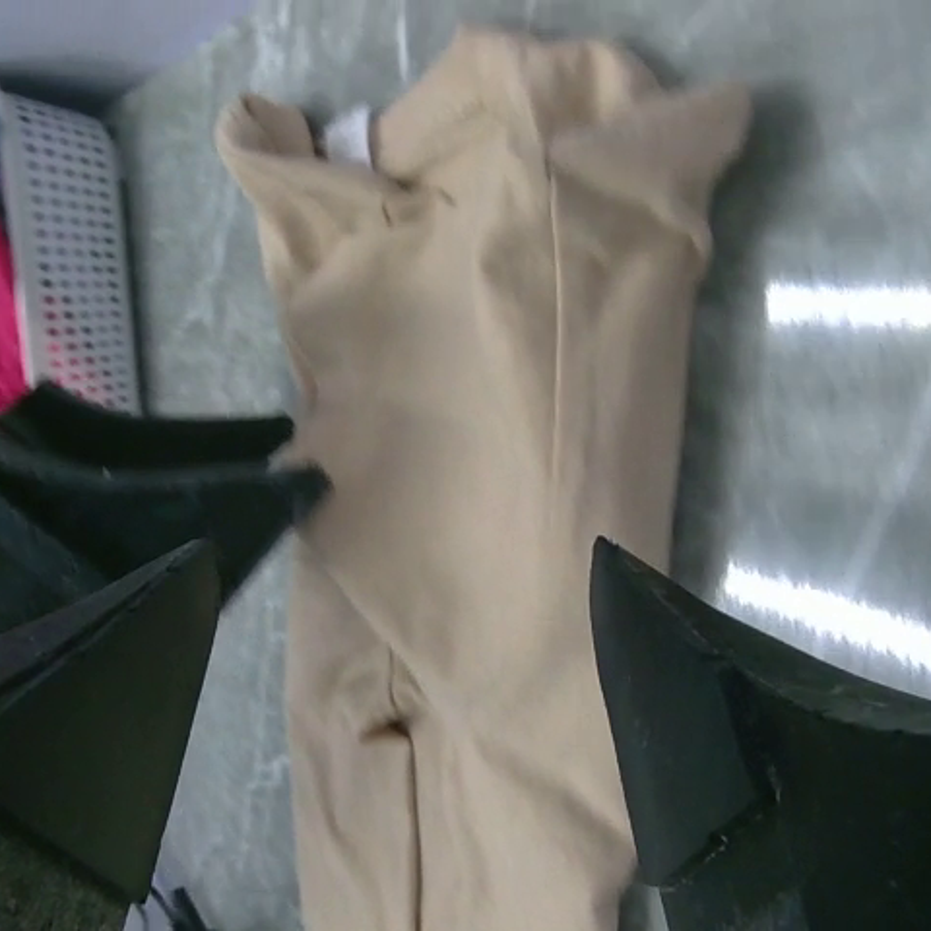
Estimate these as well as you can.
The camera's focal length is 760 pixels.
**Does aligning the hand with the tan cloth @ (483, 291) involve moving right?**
Yes.

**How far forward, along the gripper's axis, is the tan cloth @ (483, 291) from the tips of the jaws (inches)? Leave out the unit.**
2.8

